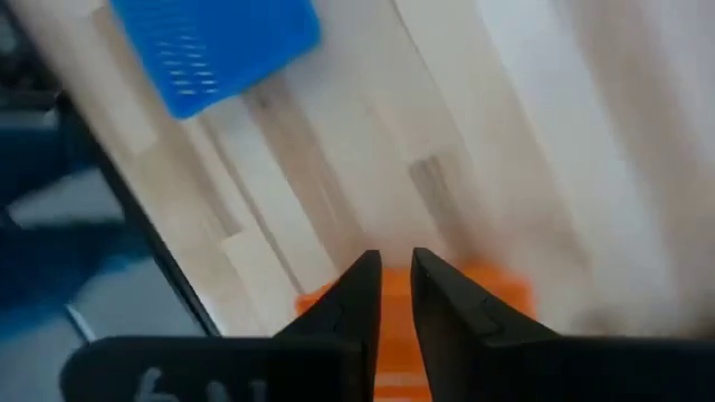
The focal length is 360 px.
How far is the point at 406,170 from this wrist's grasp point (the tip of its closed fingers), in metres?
0.168

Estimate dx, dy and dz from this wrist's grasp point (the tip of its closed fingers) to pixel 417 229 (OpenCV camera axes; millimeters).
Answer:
(34, 2, 171)

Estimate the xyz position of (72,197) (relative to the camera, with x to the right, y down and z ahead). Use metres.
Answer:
(-0.271, -0.006, 0.334)

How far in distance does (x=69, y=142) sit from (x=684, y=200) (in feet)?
1.596

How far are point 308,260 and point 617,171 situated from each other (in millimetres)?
238

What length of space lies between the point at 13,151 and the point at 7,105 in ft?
0.157

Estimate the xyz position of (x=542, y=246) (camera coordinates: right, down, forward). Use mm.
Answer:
(134, 32, 263)

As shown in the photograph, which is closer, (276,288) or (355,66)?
(355,66)

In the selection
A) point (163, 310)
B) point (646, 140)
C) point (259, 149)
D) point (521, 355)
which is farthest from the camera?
point (163, 310)

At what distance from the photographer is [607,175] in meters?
0.241

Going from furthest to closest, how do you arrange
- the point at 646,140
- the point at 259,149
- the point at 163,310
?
1. the point at 163,310
2. the point at 259,149
3. the point at 646,140

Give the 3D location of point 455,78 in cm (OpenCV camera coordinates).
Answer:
(6.5, -8.5, 24.6)

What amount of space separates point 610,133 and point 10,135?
0.450m

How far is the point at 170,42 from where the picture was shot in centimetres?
25.0

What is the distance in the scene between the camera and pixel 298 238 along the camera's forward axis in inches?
12.00

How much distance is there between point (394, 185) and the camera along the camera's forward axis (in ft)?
0.902

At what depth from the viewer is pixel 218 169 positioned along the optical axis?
0.996 feet

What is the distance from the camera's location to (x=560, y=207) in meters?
0.253

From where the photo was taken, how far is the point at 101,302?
14.59 inches

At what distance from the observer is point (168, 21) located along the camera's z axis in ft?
0.843

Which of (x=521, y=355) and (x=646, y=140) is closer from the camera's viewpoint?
(x=521, y=355)

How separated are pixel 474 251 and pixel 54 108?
365 millimetres

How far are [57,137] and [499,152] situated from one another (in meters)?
0.370

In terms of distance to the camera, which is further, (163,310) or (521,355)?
(163,310)

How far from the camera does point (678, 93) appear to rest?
22.0 centimetres

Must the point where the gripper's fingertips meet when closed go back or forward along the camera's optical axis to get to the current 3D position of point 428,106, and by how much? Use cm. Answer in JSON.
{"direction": "forward", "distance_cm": 14.5}

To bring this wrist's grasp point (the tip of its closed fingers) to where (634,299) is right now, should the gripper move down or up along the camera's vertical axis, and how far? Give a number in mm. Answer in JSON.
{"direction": "down", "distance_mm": 52}
